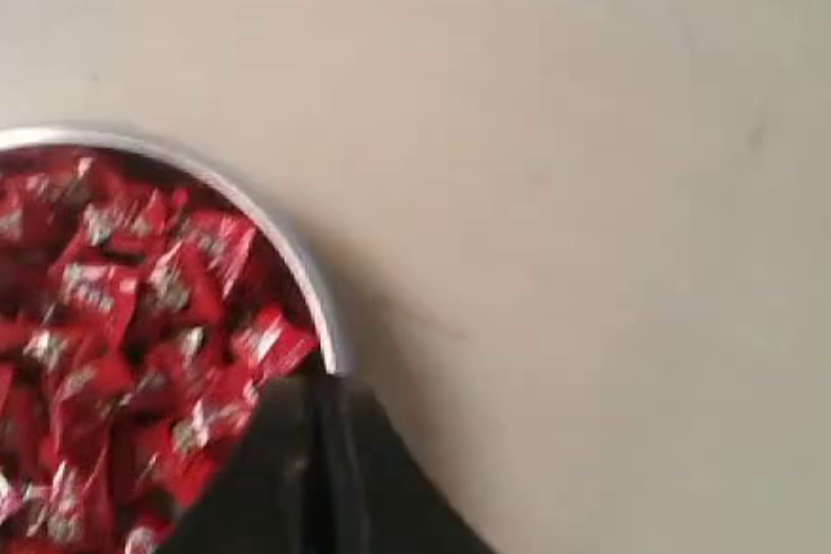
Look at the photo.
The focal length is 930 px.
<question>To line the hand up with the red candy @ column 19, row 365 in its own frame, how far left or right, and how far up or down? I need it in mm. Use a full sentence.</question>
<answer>To center the red candy @ column 19, row 365 on the tool axis, the gripper moves 105 mm left and 101 mm down.</answer>
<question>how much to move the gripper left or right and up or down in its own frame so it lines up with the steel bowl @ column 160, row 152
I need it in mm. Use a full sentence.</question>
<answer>To line the gripper up with the steel bowl @ column 160, row 152 in its own frame, it should move 58 mm left and 36 mm down.</answer>
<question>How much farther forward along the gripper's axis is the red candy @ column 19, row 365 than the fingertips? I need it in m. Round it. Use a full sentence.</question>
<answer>The fingertips would draw level with the red candy @ column 19, row 365 after a forward move of 0.19 m.</answer>
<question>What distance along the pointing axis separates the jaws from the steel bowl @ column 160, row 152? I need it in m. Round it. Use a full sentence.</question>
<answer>To be level with the steel bowl @ column 160, row 152, the gripper must still advance 0.23 m.</answer>
